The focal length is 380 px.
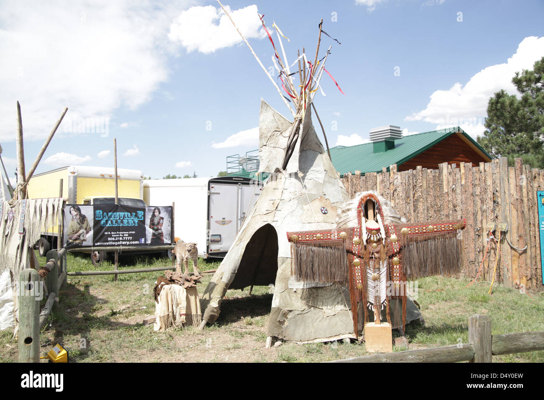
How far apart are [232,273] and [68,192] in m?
9.46

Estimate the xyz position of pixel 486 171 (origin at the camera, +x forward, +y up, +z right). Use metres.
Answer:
(8.55, 0.64, 4.83)

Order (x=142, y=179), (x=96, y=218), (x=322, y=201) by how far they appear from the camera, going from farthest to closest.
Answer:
(x=142, y=179) > (x=96, y=218) > (x=322, y=201)

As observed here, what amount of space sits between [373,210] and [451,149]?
13368 millimetres

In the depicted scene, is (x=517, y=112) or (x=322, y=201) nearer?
(x=322, y=201)

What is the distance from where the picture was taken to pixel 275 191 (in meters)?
6.37

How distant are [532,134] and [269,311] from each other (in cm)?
1544

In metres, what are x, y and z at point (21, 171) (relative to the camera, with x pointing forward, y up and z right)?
(5.70, 0.42, -3.76)

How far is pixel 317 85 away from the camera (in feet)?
20.2

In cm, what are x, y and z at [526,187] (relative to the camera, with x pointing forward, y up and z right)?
(792, 26, 530)

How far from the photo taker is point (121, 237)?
35.5 ft

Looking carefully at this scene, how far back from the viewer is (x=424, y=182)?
977 centimetres

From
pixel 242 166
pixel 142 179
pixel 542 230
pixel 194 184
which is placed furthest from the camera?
pixel 242 166

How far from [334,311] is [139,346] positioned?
9.24ft

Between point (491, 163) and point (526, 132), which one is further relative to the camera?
point (526, 132)

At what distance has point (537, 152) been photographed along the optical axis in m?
15.6

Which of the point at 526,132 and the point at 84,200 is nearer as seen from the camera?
the point at 84,200

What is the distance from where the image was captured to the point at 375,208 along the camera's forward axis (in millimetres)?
5039

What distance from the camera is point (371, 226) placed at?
15.9ft

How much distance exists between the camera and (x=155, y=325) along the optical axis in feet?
20.3

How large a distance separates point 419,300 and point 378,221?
12.0 feet

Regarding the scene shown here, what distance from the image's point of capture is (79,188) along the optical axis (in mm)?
13328
